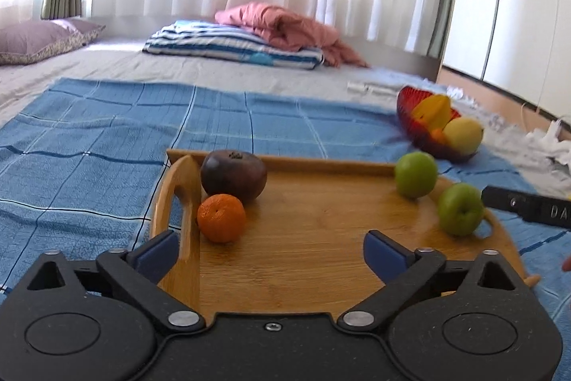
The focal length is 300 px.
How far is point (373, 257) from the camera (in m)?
0.122
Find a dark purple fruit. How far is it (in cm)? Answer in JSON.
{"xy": [234, 175], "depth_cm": 26.4}
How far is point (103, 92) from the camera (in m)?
0.503
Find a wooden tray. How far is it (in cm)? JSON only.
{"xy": [314, 248], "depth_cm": 25.0}
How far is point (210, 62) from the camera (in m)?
0.959
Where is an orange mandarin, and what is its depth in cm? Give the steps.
Pixel: (222, 218)
Edges: (222, 194), (222, 244)
Size in pixels = 244 - 194 = 50 px
Physical size ~ 4.0 cm
Depth = focal length * physical size / size in pixels = 300 * 4.0 / 50 = 24.0 cm
